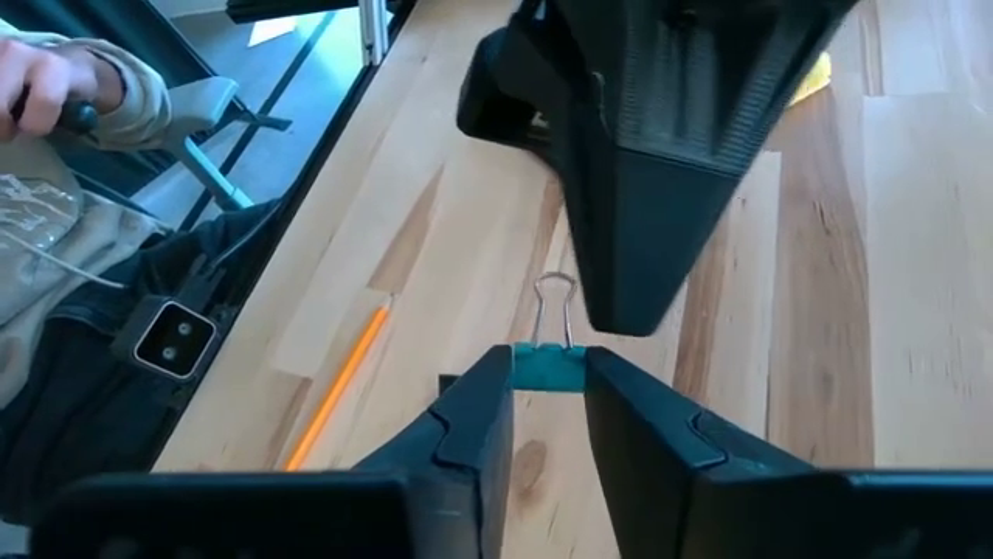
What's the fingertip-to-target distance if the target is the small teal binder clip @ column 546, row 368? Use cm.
0.3 cm
